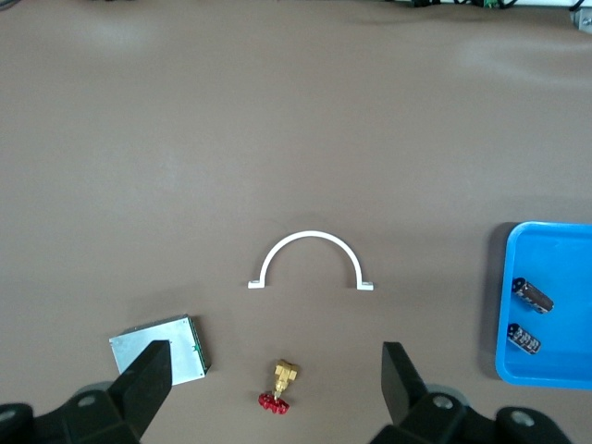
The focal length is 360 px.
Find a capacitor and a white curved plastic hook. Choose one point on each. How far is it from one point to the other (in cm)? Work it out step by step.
Capacitor: at (529, 293), depth ~ 56.3 cm
White curved plastic hook: at (253, 284), depth ~ 56.5 cm
Difference across the image ~ 43.6 cm
Depth difference = 56.5 - 56.3 = 0.2 cm
Straight-line distance = sqrt(difference across the image**2 + depth difference**2) = sqrt(43.6**2 + 0.2**2) = 43.6 cm
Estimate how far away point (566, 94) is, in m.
0.58
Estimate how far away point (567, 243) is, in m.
0.59
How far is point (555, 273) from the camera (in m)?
0.59
